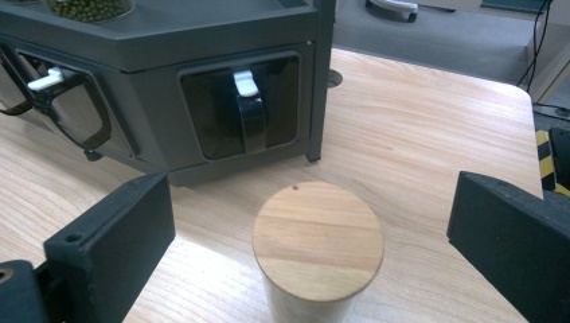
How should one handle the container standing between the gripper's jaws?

It should be gripped gently around its sides and kept upright.

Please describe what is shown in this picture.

A container with a round wooden lid stands between two black gripper jaws on a light wood-grain table, in front of a dark rack with handled drawers.

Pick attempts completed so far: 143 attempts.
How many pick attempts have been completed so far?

143 attempts.

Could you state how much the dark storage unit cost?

The price of the unit cannot be determined from the photo.

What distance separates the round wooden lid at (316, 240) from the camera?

around 13.5 centimetres

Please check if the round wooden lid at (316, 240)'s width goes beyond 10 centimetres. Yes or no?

no

